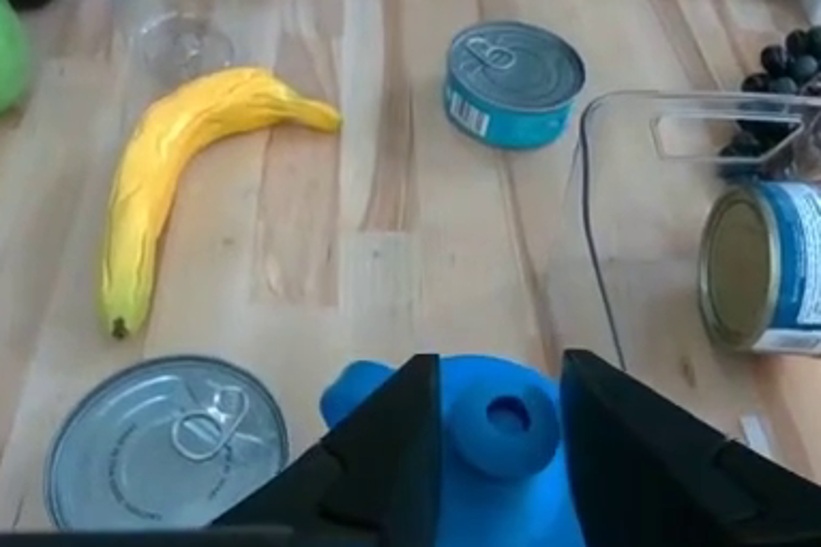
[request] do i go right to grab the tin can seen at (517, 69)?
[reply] yes
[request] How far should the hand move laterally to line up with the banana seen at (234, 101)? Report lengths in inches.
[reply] 5.0 inches left
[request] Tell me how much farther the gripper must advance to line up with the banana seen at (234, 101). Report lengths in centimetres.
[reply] 29.2 centimetres
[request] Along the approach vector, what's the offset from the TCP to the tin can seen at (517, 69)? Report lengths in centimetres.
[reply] 34.3 centimetres
